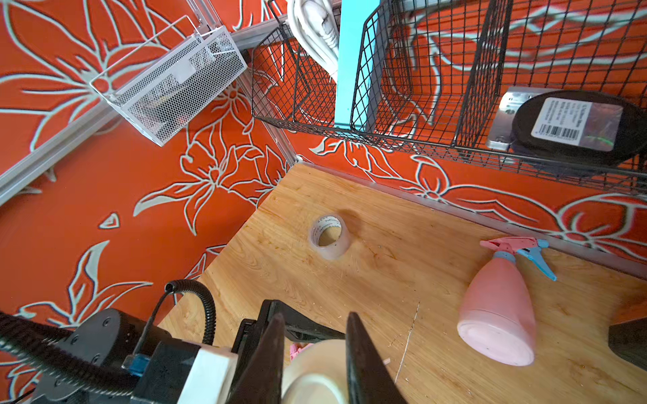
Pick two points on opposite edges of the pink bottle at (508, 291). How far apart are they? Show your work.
Real size ~ 19.6 cm
Edges: (490, 357), (524, 237)
Apparent size = sqrt((524 - 490)**2 + (357 - 237)**2) = 125 px
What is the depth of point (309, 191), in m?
0.70
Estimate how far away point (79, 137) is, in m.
0.44
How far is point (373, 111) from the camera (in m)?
0.28
